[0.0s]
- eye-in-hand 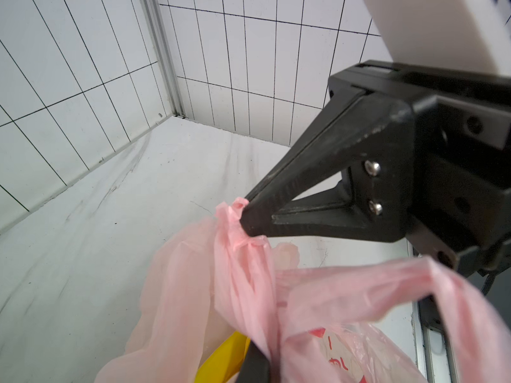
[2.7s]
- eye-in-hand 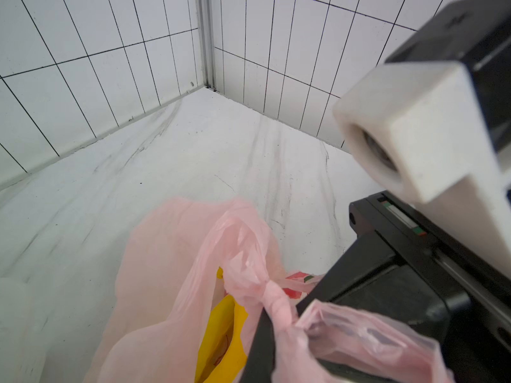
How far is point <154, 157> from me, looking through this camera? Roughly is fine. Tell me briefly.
467 mm or so.
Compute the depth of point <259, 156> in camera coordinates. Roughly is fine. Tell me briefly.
It's 503 mm away.
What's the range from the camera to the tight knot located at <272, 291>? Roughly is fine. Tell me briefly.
Somewhere near 92 mm.
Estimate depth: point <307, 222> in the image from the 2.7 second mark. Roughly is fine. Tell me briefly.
Somewhere near 401 mm.
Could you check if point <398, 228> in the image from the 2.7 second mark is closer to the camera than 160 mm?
Yes
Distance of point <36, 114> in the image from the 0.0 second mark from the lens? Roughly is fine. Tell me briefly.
It's 444 mm away.
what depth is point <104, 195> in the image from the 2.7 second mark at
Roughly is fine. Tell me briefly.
It's 398 mm away.
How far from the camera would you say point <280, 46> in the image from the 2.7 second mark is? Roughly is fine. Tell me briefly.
I'd say 563 mm.
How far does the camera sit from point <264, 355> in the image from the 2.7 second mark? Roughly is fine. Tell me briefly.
It's 71 mm away.
